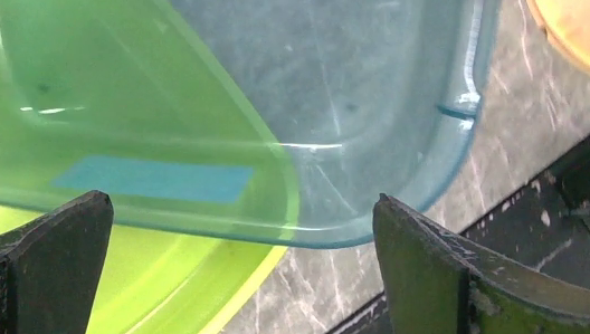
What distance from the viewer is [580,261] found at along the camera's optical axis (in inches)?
18.59

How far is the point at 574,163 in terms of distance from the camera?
1.593 ft

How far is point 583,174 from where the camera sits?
0.482m

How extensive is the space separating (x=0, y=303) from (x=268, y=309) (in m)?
0.326

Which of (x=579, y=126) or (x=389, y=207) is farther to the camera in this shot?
(x=579, y=126)

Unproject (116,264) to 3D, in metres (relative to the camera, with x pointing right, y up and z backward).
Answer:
(-0.139, -0.075, -0.368)

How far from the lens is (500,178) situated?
0.469 metres

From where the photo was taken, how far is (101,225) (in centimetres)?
13.6

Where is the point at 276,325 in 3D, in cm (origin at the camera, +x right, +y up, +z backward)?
(-1.6, -12.8, -39.5)

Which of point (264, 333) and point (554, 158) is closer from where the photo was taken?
point (264, 333)

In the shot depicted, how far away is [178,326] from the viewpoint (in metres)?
0.311

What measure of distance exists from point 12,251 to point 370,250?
359 millimetres

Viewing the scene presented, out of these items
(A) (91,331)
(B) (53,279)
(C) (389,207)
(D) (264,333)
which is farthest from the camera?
(D) (264,333)

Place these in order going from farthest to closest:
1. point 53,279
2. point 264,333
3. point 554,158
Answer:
point 554,158 → point 264,333 → point 53,279

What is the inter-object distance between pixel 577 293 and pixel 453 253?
0.023 m

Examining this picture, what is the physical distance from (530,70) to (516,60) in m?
0.017

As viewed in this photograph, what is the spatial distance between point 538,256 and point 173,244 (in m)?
0.331

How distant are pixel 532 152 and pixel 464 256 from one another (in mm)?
434

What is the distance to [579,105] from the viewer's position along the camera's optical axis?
1.662 ft

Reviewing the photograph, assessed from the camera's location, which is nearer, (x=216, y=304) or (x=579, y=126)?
(x=216, y=304)

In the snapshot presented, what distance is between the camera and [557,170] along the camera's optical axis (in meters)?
0.483

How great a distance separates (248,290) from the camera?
12.22 inches

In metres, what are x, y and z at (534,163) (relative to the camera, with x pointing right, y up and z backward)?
(0.230, 0.004, -0.482)
